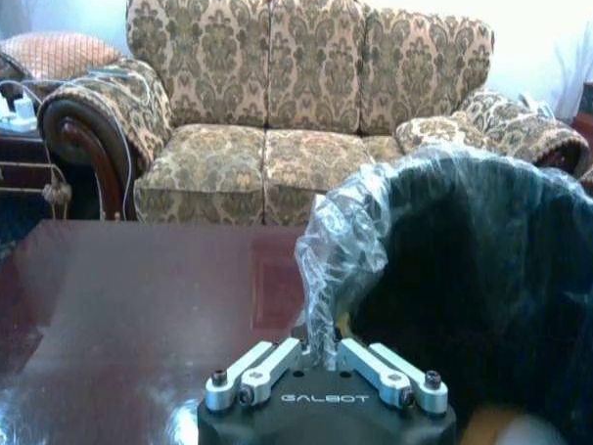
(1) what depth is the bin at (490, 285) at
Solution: 0.256 m
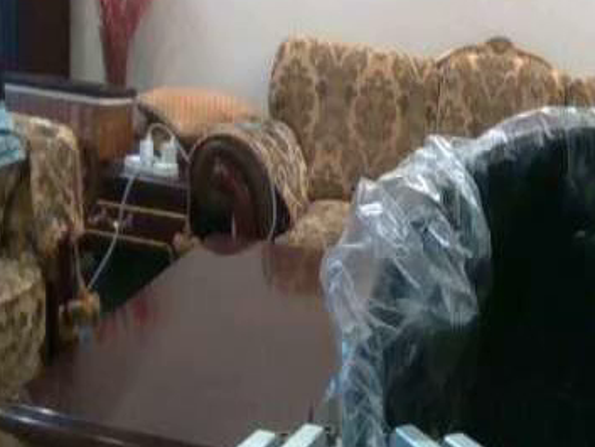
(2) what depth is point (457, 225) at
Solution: 0.232 m
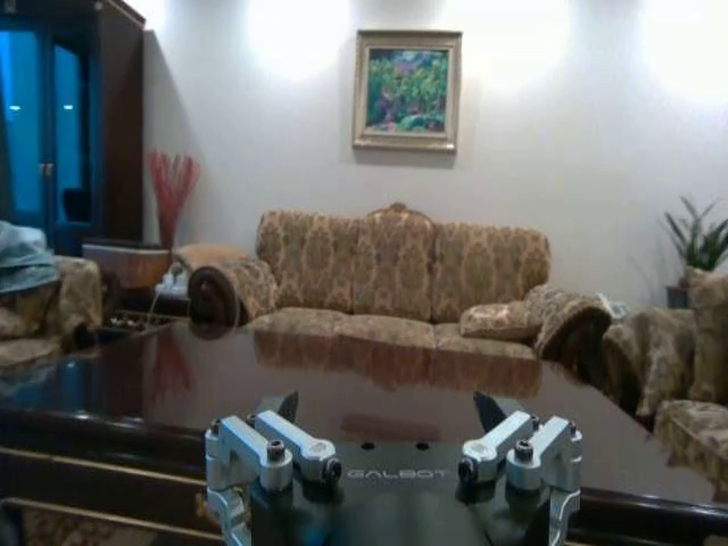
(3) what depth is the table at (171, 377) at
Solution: 1.093 m
